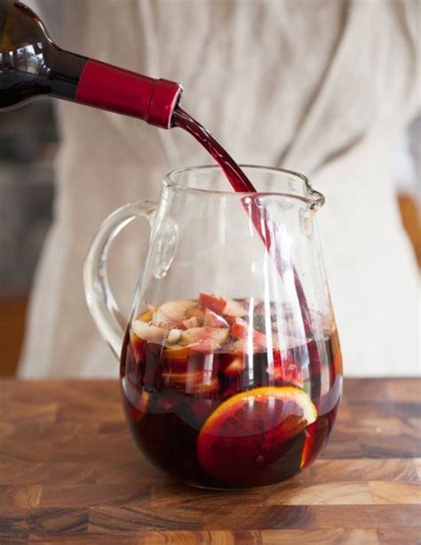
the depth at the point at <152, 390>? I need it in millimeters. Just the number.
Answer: 830
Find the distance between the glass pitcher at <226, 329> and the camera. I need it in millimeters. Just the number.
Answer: 813
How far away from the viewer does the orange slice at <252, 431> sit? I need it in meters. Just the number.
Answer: 0.812
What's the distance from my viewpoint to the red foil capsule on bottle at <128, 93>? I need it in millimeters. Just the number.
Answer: 800
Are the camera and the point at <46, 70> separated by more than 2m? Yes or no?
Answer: no
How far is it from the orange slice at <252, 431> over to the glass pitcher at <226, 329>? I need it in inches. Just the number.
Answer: 2.6
